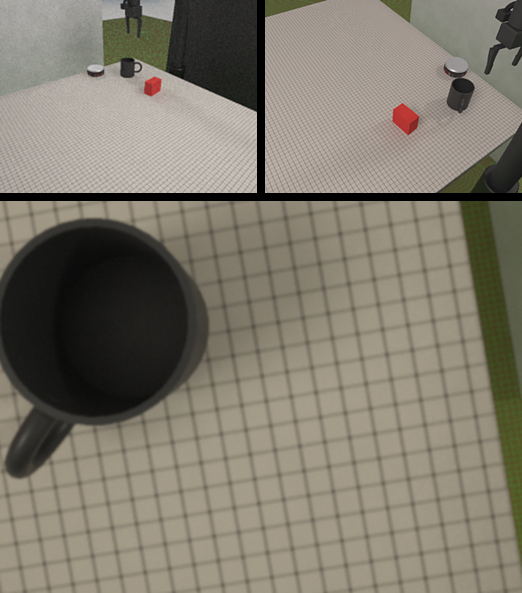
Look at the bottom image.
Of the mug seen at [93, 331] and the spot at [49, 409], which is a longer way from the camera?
the mug seen at [93, 331]

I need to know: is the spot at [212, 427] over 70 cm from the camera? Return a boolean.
false

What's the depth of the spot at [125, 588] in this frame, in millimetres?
307 mm

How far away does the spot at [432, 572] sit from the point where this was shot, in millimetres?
310 mm

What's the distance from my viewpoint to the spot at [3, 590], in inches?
12.0 in

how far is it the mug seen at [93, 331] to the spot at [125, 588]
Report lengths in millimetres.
123 mm

